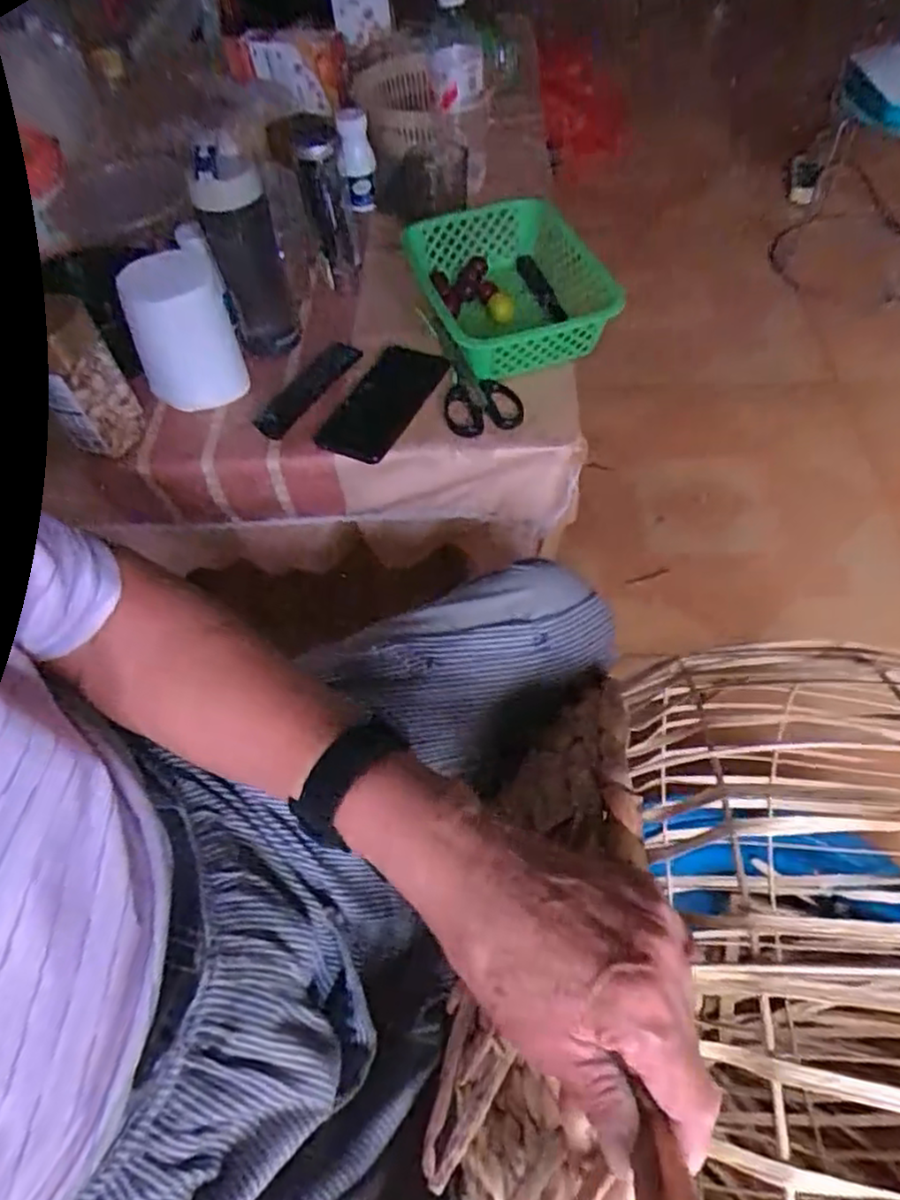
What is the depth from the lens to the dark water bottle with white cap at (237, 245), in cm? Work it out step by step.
Opposite edges: (206, 133), (272, 356)
True size across the view ≈ 23.8 cm
Size in the image = sqrt((272 - 206)^2 + (356 - 133)^2) = 233 px
Focal length ≈ 680 px
Distance from the camera = focal length * true size / size in the image = 680 * 23.8 / 233 = 69.5 cm
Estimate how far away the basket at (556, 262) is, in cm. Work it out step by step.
Opposite edges: (435, 315), (600, 261)
True size across the view ≈ 19.4 cm
Size in the image = sqrt((600 - 435)^2 + (315 - 261)^2) = 174 px
Distance from the camera = focal length * true size / size in the image = 680 * 19.4 / 174 = 75.8 cm
